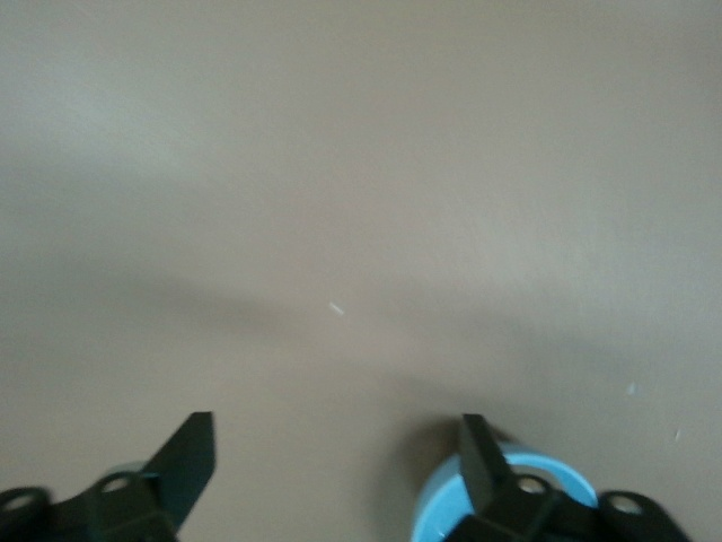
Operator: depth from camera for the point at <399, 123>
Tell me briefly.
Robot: The camera is 29.8 cm from the point at <399, 123>.
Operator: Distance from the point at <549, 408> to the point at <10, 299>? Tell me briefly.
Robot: That's roughly 39.2 cm.
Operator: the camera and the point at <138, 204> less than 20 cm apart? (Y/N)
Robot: N
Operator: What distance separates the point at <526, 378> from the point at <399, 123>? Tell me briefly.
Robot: 20.8 cm or so.
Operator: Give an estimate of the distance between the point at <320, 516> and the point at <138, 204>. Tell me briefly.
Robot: Just about 26.1 cm.
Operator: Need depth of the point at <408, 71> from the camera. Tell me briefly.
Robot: 29.5 cm from the camera.
